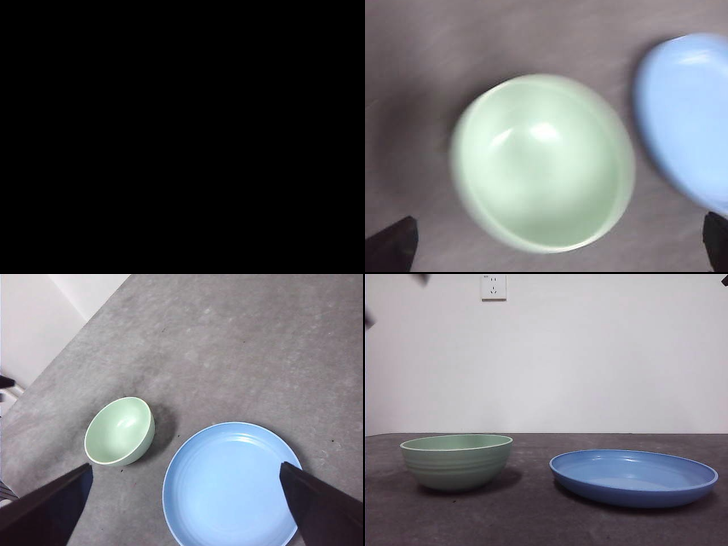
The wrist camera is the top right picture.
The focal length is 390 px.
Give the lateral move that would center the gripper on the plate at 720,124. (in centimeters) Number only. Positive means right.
17.0
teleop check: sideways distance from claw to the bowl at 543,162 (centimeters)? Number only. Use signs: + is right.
-1.8
